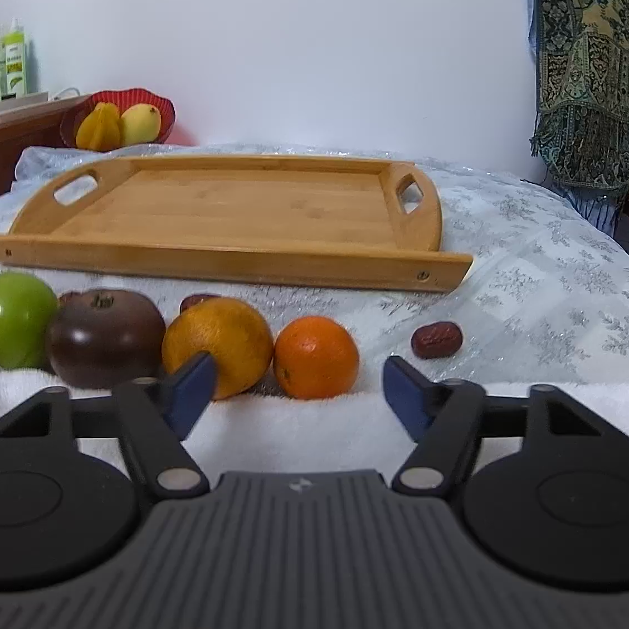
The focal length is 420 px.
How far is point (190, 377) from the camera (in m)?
0.10
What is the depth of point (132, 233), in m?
0.32
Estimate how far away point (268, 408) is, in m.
0.17
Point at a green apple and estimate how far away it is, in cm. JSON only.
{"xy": [14, 308], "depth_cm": 17.7}
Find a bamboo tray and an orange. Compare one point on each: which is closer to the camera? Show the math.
Bamboo tray: pixel (268, 220), depth ≈ 34.8 cm
Orange: pixel (314, 356), depth ≈ 17.7 cm
Compare the depths: 17.7 < 34.8
Answer: orange
